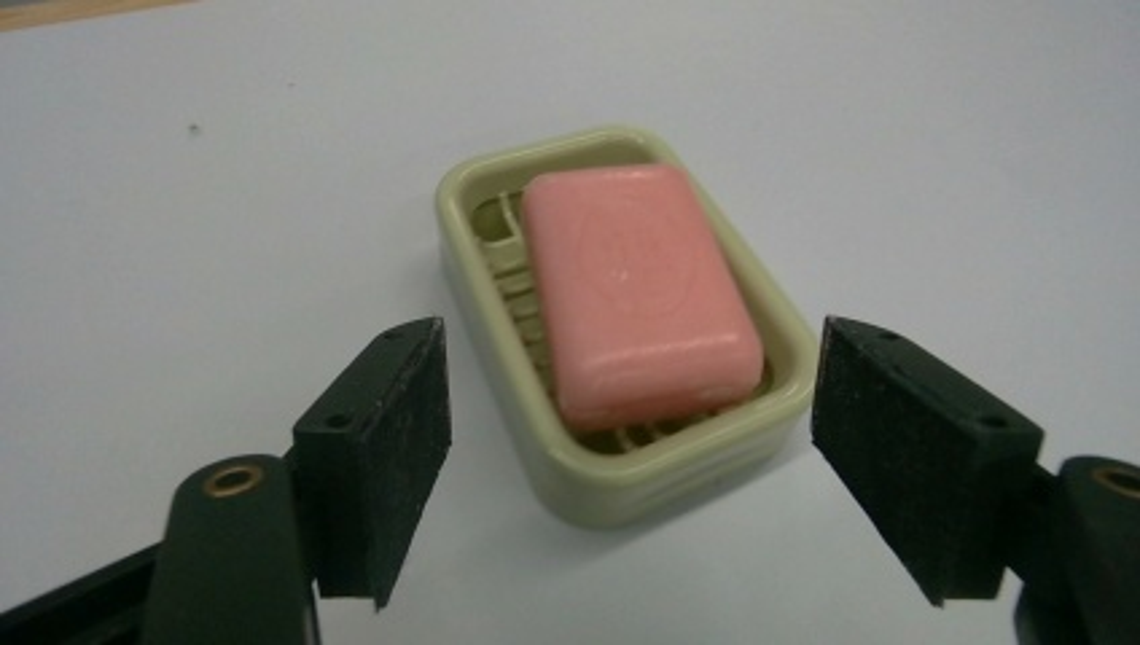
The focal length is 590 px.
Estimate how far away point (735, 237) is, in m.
0.184
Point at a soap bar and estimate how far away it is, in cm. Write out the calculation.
Pixel: (635, 288)
Opposite edges: (545, 309), (729, 272)
Span in pixels = √((729 − 545)² + (309 − 272)²) = 188 px
Real span ≈ 5.1 cm
Depth = focal length × real span ÷ span in pixels = 590 × 5.1 ÷ 188 = 16.0 cm
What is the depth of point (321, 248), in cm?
21.4
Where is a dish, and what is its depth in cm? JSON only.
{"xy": [606, 485], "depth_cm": 14.1}
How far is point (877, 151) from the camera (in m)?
0.259
